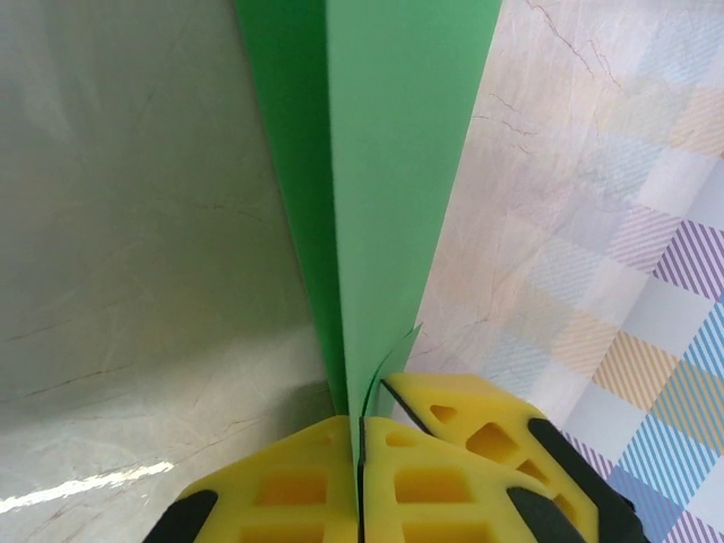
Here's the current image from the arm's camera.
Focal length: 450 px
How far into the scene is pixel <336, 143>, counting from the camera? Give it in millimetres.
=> Roughly 92 millimetres.
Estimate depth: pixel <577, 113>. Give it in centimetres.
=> Approximately 18.0 centimetres.
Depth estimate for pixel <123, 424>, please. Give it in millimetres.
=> It's 89 millimetres away.
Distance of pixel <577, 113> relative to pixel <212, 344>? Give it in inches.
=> Looks like 6.6 inches.
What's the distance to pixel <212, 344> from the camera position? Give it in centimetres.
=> 9.6 centimetres, roughly.
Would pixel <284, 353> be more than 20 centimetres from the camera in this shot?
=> No
